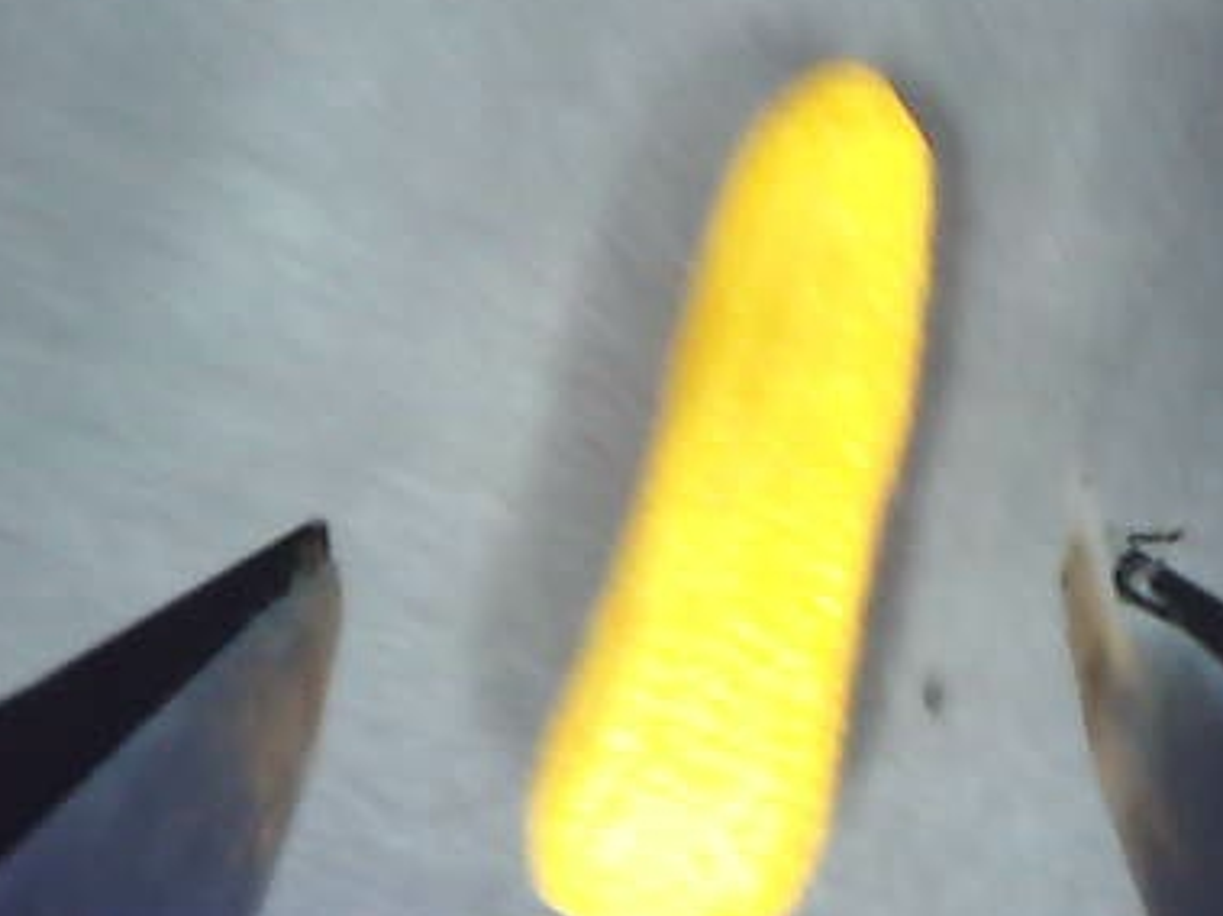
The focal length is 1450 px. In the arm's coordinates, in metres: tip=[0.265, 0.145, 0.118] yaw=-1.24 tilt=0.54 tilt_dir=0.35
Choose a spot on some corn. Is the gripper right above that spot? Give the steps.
Corn: pixel (750, 517)
Going straight down, the gripper lands at: (713, 553)
Gap right in the picture: about 0.005 m
Gap up in the picture: about 0.006 m
Picture right, in the arm's axes = (cos(yaw), sin(yaw)) = (cos(-1.24), sin(-1.24)) = (0.325, -0.946)
Picture up, in the arm's axes = (-sin(yaw), cos(yaw)) = (0.946, 0.325)
Move = gap right * picture right + gap up * picture up = 0.005 * (0.325, -0.946) + 0.006 * (0.946, 0.325) = (0.007, -0.003) m
Target = tip + move = (0.265, 0.145) + (0.007, -0.003) = (0.272, 0.142) m
Distance to move = sqrt(0.007^2 + (-0.003)^2) = 0.008 m
Lined up (within 0.02 m)? 0.008 < 0.02, so yes
